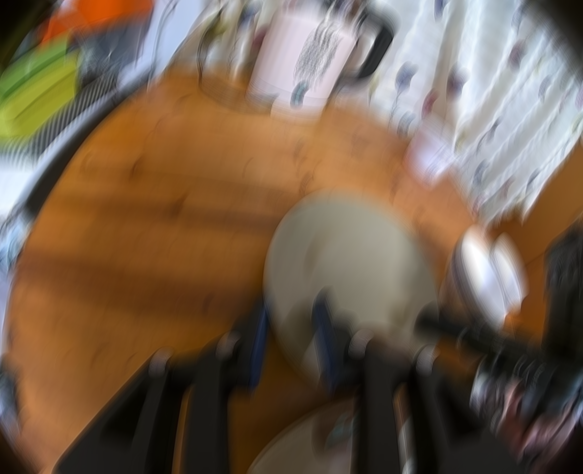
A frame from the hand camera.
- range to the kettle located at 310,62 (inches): 9.6
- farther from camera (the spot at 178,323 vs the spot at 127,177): spot at 127,177
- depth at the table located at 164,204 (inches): 6.4
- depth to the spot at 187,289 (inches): 5.4
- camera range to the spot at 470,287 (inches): 6.1
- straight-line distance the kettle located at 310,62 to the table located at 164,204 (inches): 11.0
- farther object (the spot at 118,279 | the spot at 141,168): spot at 141,168
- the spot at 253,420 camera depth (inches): 4.2
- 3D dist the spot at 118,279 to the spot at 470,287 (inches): 11.5
